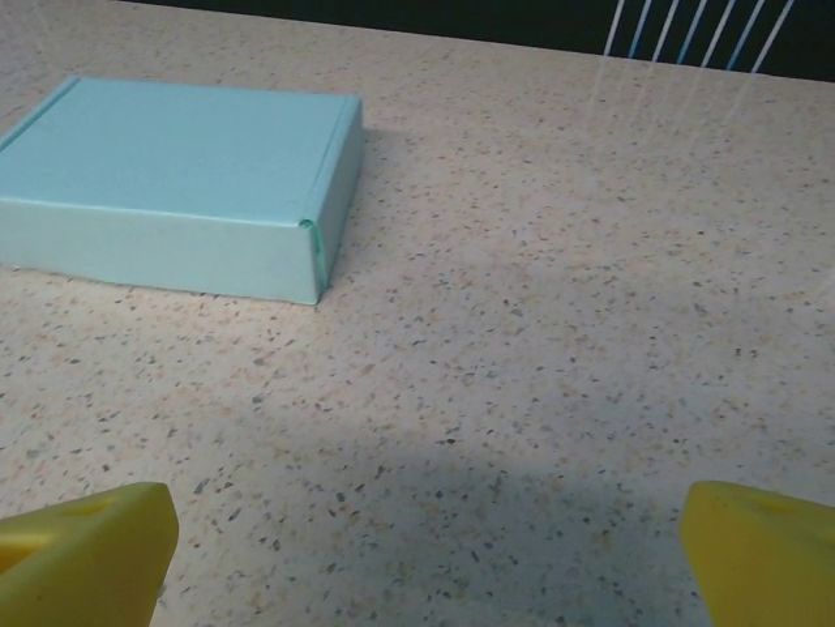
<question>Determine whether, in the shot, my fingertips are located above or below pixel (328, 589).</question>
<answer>above</answer>
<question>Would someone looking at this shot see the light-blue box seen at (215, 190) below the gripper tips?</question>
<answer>no</answer>
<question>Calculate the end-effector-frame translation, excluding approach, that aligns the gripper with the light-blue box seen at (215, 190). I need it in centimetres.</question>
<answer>left 8.5 cm, up 2.7 cm</answer>
